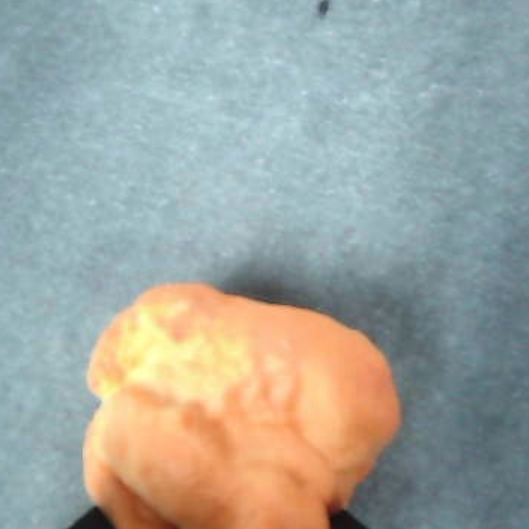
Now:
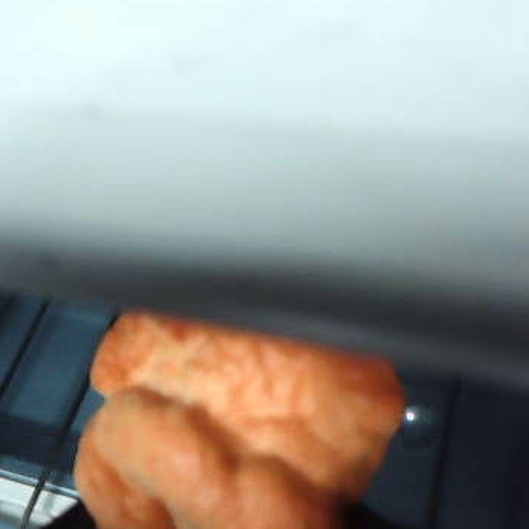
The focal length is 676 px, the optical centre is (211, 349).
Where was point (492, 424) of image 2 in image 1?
out of view
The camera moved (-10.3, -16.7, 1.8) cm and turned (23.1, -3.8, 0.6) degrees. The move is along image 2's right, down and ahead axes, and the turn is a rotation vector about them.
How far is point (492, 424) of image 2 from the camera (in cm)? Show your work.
Same point in image 1: out of view, so can't triangulate
Depth ≈ 21.5 cm
